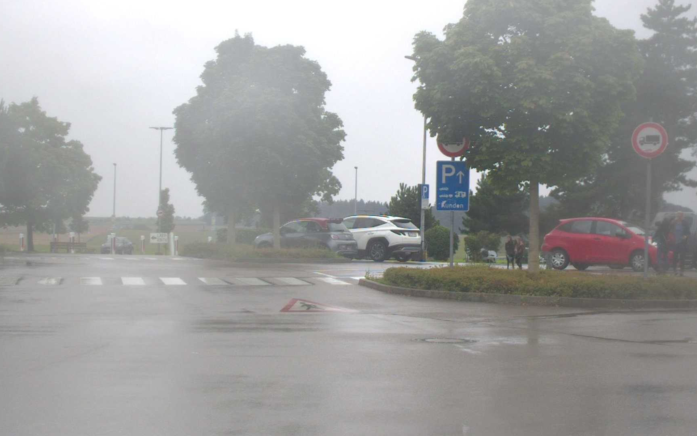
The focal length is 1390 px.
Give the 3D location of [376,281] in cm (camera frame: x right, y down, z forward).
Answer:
(53, 121, 2644)

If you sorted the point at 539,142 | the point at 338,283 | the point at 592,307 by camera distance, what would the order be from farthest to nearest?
1. the point at 338,283
2. the point at 539,142
3. the point at 592,307

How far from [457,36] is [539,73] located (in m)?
2.06

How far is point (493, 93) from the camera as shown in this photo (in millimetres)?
22978

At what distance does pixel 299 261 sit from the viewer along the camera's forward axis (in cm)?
4218

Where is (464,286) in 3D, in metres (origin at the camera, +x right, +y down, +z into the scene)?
(1.96, 1.16, 23.51)

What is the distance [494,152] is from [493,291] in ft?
8.31

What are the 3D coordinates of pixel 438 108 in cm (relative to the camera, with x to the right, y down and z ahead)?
(158, -191, 2430)

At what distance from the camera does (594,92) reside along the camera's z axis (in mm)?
22914

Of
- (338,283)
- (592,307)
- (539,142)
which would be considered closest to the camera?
(592,307)

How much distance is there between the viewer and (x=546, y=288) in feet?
74.5

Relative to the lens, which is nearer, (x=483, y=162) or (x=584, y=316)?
(x=584, y=316)

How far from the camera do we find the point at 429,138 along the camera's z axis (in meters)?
24.7

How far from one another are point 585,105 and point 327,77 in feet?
72.3

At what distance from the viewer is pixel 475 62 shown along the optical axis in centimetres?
2304

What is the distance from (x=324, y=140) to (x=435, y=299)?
2087cm

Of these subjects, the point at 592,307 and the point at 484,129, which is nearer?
the point at 592,307

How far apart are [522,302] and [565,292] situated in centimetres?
74

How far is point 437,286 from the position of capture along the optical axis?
24.0 metres

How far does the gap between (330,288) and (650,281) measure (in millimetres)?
5965

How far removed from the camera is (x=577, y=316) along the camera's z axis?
73.3 feet

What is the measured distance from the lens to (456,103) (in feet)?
78.4
